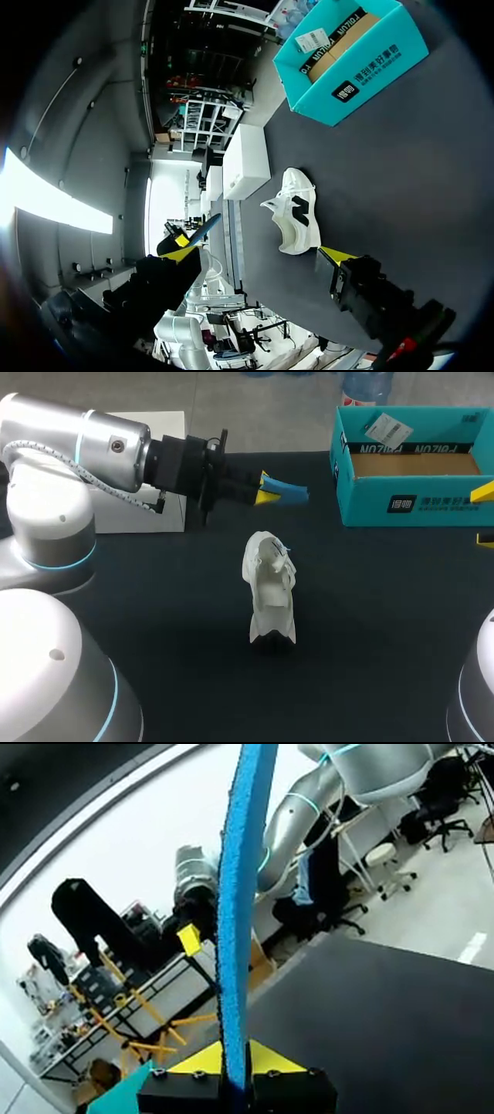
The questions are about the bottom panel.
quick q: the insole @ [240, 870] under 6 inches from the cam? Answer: Yes.
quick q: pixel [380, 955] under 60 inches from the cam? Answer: Yes.
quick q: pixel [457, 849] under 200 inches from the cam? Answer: Yes.
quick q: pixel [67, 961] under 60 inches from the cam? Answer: No.
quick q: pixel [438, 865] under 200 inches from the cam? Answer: Yes.
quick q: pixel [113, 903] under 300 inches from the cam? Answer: Yes.
